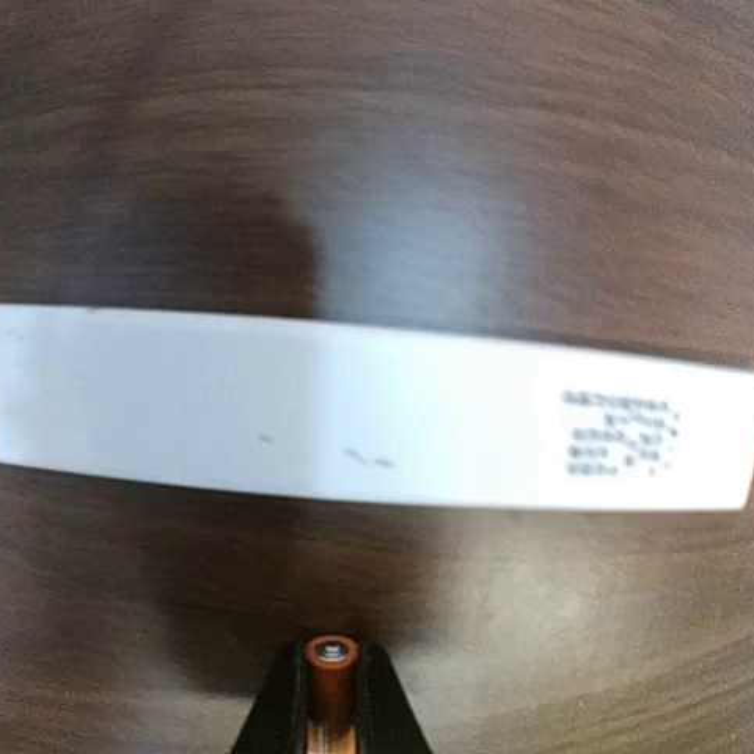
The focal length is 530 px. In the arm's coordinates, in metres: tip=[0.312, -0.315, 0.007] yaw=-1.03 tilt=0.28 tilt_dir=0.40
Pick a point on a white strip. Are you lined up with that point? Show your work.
White strip: at (215, 401)
Going straight down, the gripper lands at: (332, 667)
Offset right in the image ~ -0.019 m
Offset up in the image ~ 0.052 m
Image right, in the arm's axes = (cos(yaw), sin(yaw)) = (cos(-1.03), sin(-1.03)) = (0.515, -0.857)
Image up, in the arm's axes = (-sin(yaw), cos(yaw)) = (0.857, 0.515)
Move = offset right * image right + offset up * image up = -0.019 * (0.515, -0.857) + 0.052 * (0.857, 0.515) = (0.035, 0.043) m
New position = tip + move = (0.312, -0.315) + (0.035, 0.043) = (0.347, -0.272) m
Distance to move = sqrt(0.035**2 + 0.043**2) = 0.055 m
Lined up (within 0.02 m)? 0.055 >= 0.02, so no
